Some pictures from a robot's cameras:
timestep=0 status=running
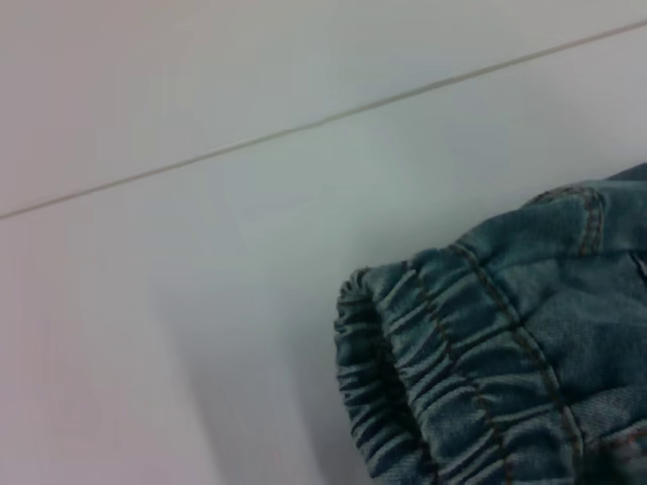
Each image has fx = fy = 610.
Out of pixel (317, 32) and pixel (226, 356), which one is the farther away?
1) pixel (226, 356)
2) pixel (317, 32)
2

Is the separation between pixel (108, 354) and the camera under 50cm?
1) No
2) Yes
2

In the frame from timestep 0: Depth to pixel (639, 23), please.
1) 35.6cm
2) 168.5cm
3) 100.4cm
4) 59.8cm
1

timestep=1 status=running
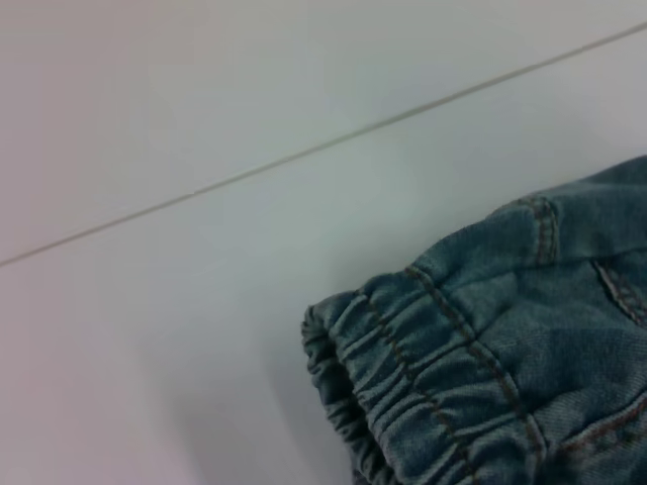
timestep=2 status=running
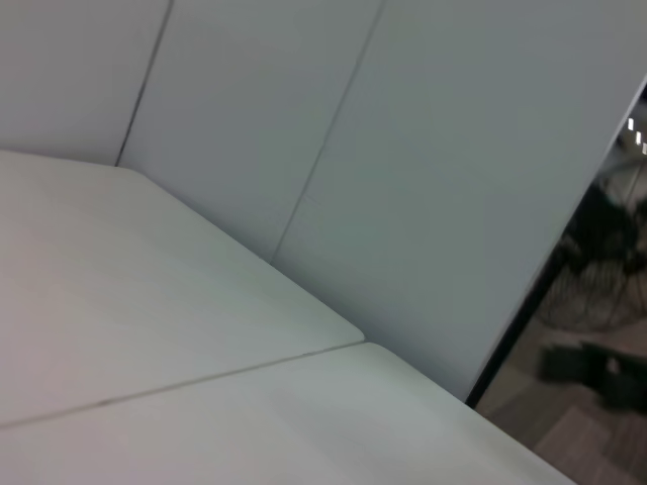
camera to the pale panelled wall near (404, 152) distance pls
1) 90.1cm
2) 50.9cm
1

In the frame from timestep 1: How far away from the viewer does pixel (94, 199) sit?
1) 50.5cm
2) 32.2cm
2

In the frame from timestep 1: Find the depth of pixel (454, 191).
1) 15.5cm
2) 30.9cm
2

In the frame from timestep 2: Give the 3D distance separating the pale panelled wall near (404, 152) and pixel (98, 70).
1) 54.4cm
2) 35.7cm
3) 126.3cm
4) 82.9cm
1

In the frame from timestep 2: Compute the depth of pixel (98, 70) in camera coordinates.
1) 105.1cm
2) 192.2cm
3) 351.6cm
1

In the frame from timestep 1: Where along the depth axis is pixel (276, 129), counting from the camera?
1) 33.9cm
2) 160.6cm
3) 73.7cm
1

